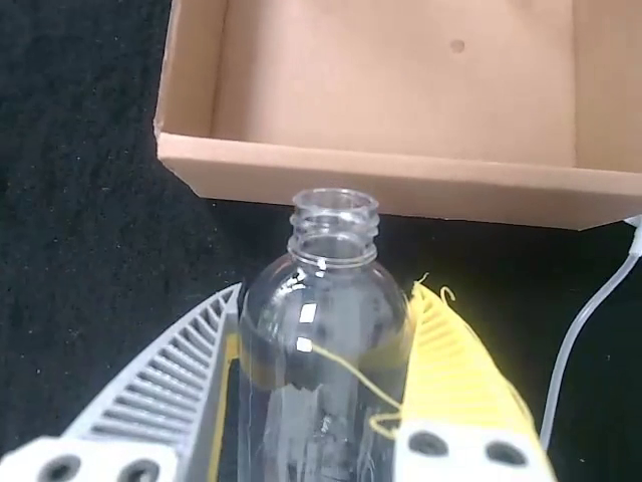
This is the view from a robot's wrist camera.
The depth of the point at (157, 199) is 19.3cm.
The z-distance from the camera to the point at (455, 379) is 9.5cm.
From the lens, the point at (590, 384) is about 17.4cm away.
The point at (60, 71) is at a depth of 20.7cm.
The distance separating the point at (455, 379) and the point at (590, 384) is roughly 11.3cm.
